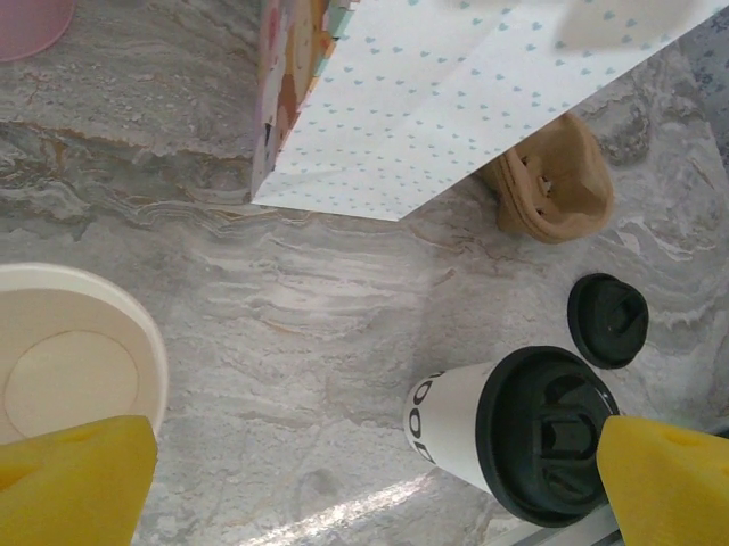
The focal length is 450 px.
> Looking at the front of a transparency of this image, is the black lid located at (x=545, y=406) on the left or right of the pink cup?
right
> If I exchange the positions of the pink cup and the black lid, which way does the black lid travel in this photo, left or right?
left
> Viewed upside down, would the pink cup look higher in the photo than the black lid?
no
